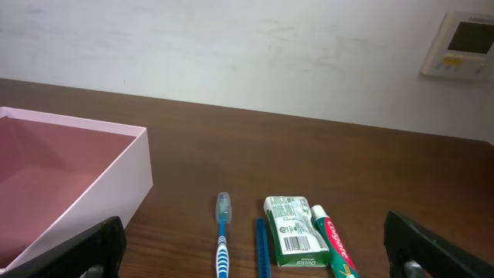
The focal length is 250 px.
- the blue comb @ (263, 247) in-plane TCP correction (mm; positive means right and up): (+20, -151)
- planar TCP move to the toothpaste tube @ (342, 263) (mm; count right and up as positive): (+99, -151)
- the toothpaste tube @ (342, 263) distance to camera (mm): 253
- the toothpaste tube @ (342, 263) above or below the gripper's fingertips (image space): below
